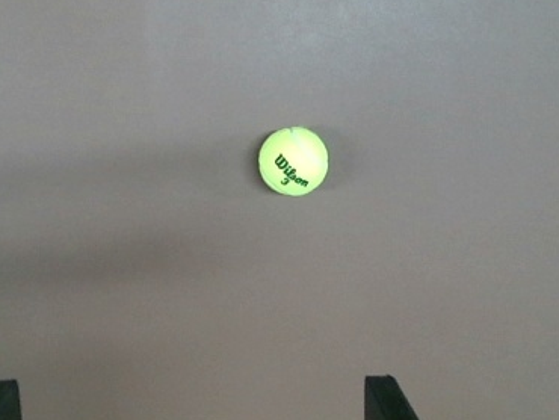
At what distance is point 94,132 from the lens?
595mm

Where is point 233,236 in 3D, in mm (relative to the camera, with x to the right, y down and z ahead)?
(-51, 28, 635)

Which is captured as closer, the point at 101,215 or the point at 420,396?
the point at 101,215

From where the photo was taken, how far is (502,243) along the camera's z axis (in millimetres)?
656

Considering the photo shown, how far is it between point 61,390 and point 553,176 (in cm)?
59.5

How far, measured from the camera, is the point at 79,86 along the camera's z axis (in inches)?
22.94

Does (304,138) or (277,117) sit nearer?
(304,138)

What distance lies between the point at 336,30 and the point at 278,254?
0.243m

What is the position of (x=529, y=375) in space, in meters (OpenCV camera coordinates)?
(0.282, 0.187, 0.698)

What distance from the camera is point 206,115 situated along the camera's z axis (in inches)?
23.61

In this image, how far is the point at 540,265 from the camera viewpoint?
2.182ft

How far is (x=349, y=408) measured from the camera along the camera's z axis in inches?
27.36

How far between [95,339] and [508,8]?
0.562 metres

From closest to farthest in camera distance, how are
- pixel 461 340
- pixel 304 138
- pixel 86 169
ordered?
1. pixel 304 138
2. pixel 86 169
3. pixel 461 340

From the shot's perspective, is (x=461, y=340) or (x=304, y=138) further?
(x=461, y=340)

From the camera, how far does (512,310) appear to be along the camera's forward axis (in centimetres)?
67.7

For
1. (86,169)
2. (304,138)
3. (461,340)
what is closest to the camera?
(304,138)

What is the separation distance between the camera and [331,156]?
24.41 inches

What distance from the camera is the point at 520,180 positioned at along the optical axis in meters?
0.640

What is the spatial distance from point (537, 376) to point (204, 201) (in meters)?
0.428

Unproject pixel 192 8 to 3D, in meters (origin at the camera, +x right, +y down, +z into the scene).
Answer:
(-0.088, -0.203, 0.572)

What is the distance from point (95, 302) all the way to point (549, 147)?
515 millimetres
